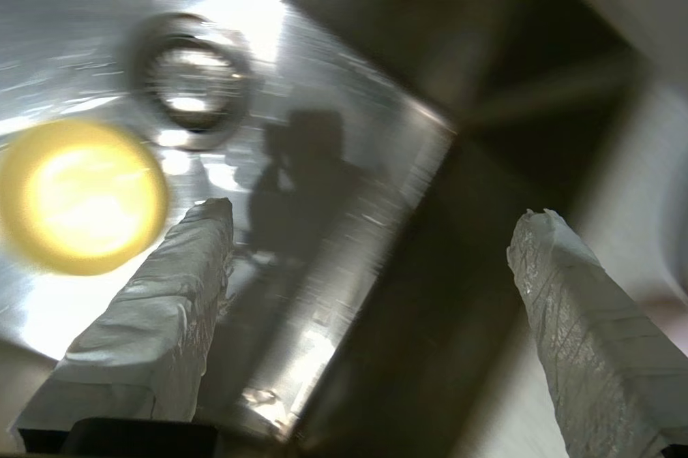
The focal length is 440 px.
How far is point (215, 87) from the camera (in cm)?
39.9
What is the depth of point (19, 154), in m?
0.359
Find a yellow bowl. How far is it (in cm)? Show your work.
Position in the image: (78, 197)
Endpoints: (81, 119), (81, 275)
Apparent span = 275 - 119 = 156 px
Actual span ≈ 13.3 cm
Distance = focal length * actual span / apparent span = 440 * 13.3 / 156 = 37.5 cm
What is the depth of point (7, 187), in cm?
35.8
